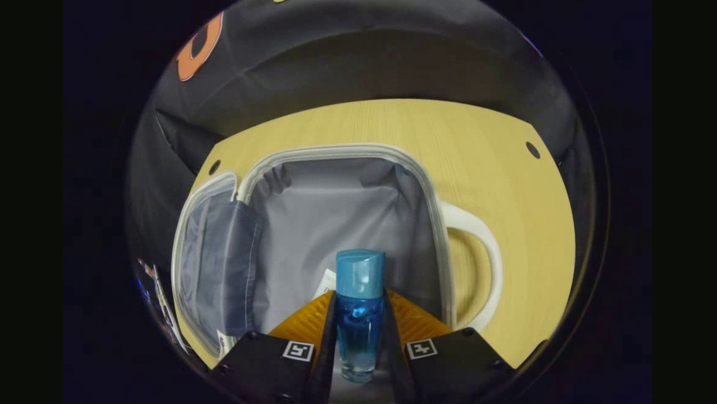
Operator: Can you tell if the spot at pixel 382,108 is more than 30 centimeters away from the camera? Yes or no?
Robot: Yes
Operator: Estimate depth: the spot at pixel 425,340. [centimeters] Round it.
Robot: 7 centimeters
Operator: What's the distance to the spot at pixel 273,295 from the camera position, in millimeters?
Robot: 222 millimeters
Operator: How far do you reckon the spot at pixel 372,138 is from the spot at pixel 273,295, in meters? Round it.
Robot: 0.33 meters
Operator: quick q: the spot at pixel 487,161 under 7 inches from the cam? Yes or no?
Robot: No
